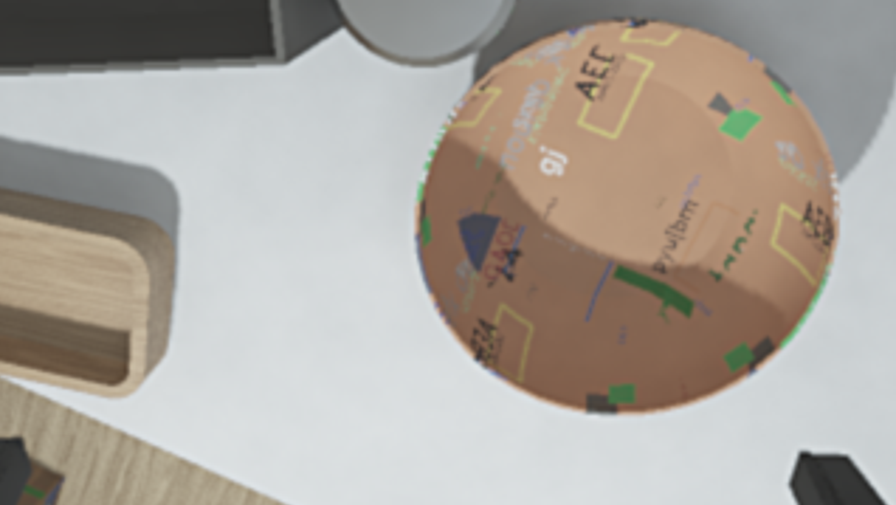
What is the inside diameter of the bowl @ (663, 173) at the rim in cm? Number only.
16.6
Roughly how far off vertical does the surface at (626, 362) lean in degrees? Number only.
26
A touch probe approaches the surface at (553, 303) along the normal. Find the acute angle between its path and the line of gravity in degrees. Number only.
41
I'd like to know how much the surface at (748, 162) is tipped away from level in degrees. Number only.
41
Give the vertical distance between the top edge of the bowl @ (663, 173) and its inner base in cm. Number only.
6.0
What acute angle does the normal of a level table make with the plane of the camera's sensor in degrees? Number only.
68
